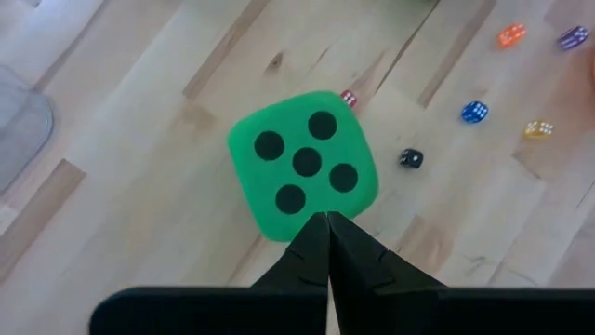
1. Filling the blank in 'the orange-red die seen at (511, 35) is to the ___ of the green die seen at (298, 145)', which word makes it false, left or right?
left
2. In the camera view, does sliding the orange-red die seen at (511, 35) toward the green die seen at (298, 145) mean moving it left or right?
left
3. Lowering the maximum range of a depth filter until one of the orange-red die seen at (511, 35) or the green die seen at (298, 145) is dropped, which goes first?
the orange-red die
